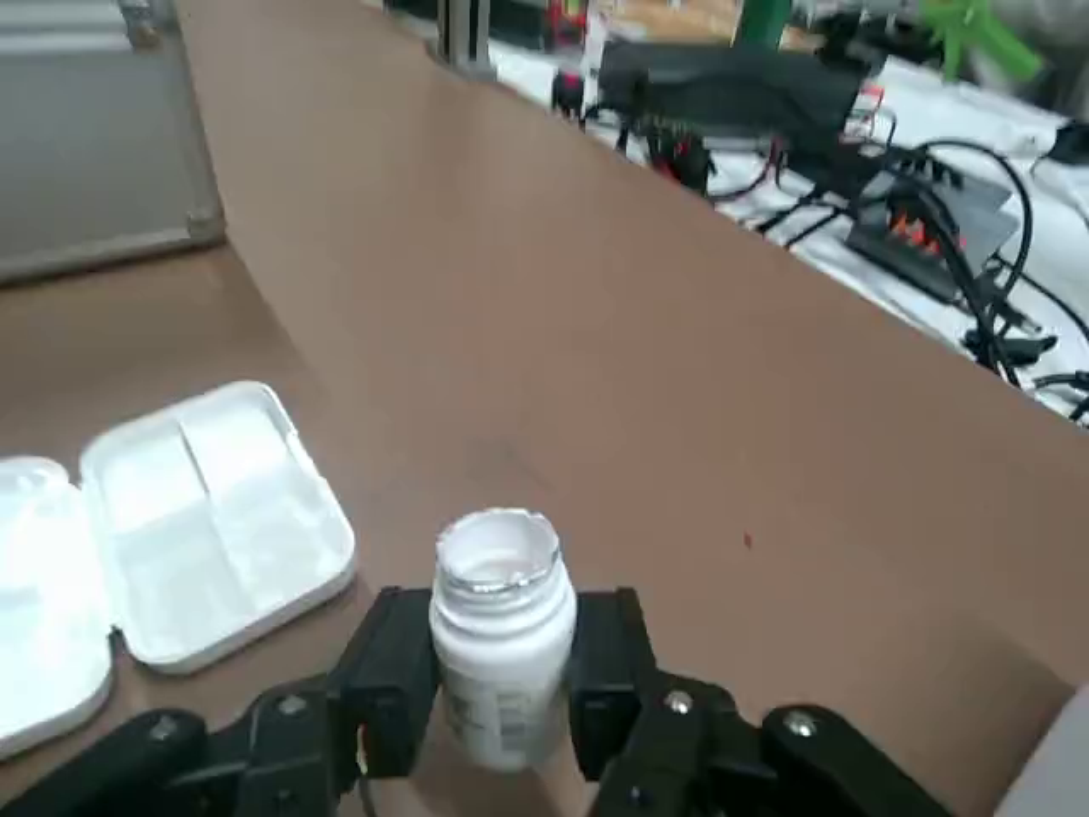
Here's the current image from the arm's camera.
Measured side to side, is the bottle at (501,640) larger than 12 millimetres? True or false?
True
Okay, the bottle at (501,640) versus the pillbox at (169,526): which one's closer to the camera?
The bottle.
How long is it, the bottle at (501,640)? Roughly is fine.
I'd say 5 centimetres.
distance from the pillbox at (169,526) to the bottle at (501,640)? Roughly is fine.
Straight line: 17 centimetres.
